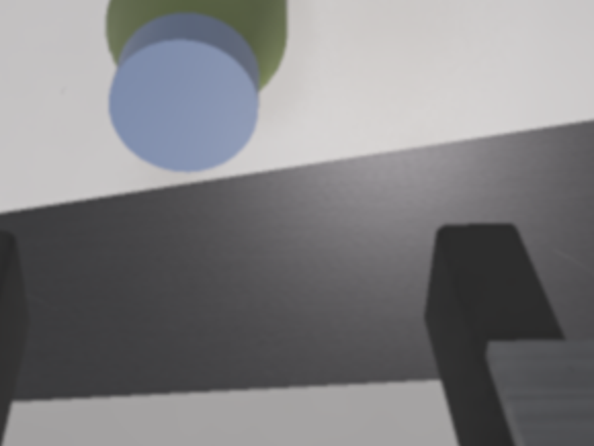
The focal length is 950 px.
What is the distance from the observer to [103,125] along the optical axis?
0.32 meters

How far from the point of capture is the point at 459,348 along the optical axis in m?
0.15

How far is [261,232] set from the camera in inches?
13.88

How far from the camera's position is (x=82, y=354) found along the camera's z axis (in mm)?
387

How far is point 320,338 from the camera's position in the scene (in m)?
0.38

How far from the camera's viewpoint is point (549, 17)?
1.000ft

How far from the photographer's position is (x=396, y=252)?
0.36m

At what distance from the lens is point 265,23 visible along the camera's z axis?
0.20 meters
